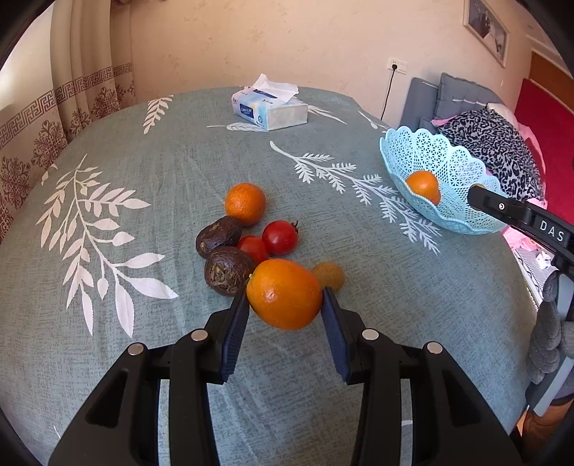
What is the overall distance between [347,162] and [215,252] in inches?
9.46

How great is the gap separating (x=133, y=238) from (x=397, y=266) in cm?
25.7

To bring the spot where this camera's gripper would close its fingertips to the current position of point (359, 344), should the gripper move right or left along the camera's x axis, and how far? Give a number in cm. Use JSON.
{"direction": "right", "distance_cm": 2.8}

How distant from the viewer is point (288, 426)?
99 millimetres

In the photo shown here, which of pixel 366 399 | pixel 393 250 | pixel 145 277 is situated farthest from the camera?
pixel 393 250

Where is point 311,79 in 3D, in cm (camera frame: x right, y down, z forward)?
(14.9, -86.9, 99.2)

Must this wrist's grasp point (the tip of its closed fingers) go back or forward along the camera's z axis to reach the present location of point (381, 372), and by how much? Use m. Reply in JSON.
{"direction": "back", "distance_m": 0.076}

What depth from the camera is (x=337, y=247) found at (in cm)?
19.8

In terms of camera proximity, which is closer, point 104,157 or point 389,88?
point 104,157

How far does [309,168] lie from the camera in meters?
0.274

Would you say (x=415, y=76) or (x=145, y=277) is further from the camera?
(x=415, y=76)

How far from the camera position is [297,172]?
0.878 ft

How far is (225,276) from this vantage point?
0.457 feet

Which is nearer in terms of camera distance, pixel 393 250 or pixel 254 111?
pixel 393 250

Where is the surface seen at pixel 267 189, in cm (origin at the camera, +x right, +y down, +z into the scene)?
(-1.9, -5.2, 24.1)

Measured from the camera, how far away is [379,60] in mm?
947

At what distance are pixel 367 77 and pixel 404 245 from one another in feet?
4.422

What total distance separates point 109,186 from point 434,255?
0.411 metres

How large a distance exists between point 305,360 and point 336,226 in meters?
0.131

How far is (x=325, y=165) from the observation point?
0.939 ft

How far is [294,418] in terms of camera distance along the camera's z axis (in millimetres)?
103

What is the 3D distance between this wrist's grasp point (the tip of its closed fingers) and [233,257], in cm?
4.2

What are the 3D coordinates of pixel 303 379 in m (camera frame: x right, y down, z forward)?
(0.012, 0.092, 0.121)

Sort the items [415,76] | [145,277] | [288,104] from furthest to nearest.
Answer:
[415,76], [288,104], [145,277]

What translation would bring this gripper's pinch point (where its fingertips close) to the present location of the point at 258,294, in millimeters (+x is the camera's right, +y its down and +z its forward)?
(-12, -7, -25)

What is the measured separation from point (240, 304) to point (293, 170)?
207 millimetres

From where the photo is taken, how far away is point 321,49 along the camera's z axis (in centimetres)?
86.0
